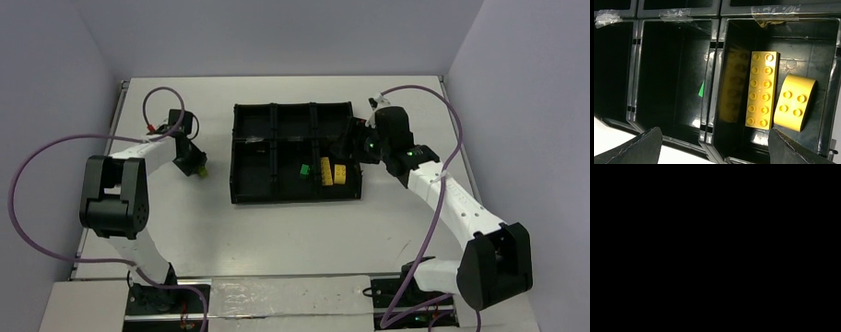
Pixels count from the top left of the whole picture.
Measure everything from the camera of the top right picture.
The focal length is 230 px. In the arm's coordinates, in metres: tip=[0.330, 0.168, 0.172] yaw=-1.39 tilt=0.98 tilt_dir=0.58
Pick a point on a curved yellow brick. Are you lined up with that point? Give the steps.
Curved yellow brick: pixel (795, 102)
Spot straight below the gripper: (778, 120)
Gap right in the picture ≈ 0.019 m
Gap up in the picture ≈ 0.021 m
Picture right, in the arm's axes = (cos(yaw), sin(yaw)) = (cos(-1.39), sin(-1.39)) = (0.180, -0.984)
Picture up, in the arm's axes = (-sin(yaw), cos(yaw)) = (0.984, 0.180)
Move = gap right × picture right + gap up × picture up = 0.019 × (0.180, -0.984) + 0.021 × (0.984, 0.180) = (0.024, -0.015) m
Target = tip + move = (0.330, 0.168) + (0.024, -0.015) = (0.354, 0.153) m
Distance to move = √(0.024² + (-0.015)²) = 0.028 m
Lined up (within 0.02 m)? 0.028 ≥ 0.02, so no
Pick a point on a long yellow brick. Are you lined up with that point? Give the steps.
Long yellow brick: pixel (762, 88)
Spot straight below the gripper: (778, 120)
Gap right in the picture ≈ -0.023 m
Gap up in the picture ≈ 0.038 m
Picture right, in the arm's axes = (cos(yaw), sin(yaw)) = (cos(-1.39), sin(-1.39)) = (0.180, -0.984)
Picture up, in the arm's axes = (-sin(yaw), cos(yaw)) = (0.984, 0.180)
Move = gap right × picture right + gap up × picture up = -0.023 × (0.180, -0.984) + 0.038 × (0.984, 0.180) = (0.033, 0.029) m
Target = tip + move = (0.330, 0.168) + (0.033, 0.029) = (0.363, 0.197) m
Distance to move = √(0.033² + 0.029²) = 0.044 m
Lined up (within 0.02 m)? 0.044 ≥ 0.02, so no
